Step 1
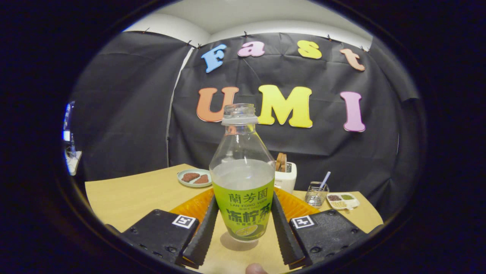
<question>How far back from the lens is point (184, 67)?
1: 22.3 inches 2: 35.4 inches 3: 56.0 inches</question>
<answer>2</answer>
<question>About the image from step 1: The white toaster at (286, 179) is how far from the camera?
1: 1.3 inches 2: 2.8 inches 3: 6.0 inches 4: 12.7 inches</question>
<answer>4</answer>
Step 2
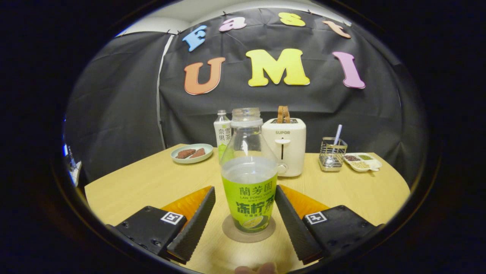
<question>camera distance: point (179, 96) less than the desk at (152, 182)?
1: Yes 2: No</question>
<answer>2</answer>
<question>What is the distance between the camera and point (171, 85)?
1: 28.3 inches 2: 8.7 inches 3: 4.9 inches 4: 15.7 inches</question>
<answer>1</answer>
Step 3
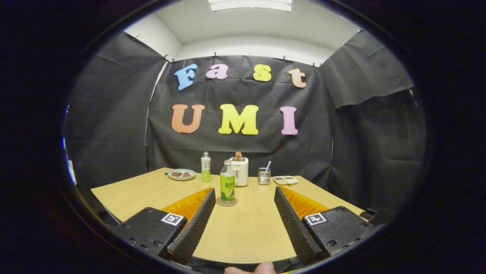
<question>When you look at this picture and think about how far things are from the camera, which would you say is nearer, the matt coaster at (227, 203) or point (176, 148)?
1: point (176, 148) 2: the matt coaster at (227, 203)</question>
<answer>2</answer>
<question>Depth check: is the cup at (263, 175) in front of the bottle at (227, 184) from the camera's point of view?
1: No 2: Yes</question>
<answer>1</answer>
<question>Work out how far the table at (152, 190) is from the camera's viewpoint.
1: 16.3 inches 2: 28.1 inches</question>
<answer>1</answer>
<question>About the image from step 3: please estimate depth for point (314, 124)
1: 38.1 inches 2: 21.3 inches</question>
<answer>1</answer>
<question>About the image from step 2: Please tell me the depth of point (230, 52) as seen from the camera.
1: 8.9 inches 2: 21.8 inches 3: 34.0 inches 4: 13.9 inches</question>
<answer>2</answer>
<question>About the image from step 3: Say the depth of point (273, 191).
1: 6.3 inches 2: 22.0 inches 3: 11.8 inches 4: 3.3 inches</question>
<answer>2</answer>
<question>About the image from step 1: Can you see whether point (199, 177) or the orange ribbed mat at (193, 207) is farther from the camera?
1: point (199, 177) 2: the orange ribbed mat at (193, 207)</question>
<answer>1</answer>
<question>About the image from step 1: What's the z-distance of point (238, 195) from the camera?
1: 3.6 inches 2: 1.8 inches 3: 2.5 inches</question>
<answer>1</answer>
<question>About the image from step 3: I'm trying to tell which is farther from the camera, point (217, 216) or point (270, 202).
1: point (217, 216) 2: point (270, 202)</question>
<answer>2</answer>
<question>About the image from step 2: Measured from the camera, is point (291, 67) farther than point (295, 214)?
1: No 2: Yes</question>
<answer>2</answer>
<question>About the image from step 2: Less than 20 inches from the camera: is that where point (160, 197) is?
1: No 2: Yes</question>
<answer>2</answer>
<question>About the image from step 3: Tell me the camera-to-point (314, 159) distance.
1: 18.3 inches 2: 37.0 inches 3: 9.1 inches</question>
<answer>2</answer>
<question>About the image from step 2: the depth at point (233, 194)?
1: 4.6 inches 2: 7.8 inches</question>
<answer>1</answer>
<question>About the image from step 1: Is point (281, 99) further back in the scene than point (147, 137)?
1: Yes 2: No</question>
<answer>2</answer>
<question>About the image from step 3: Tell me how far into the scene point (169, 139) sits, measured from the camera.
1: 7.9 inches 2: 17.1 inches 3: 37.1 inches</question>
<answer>3</answer>
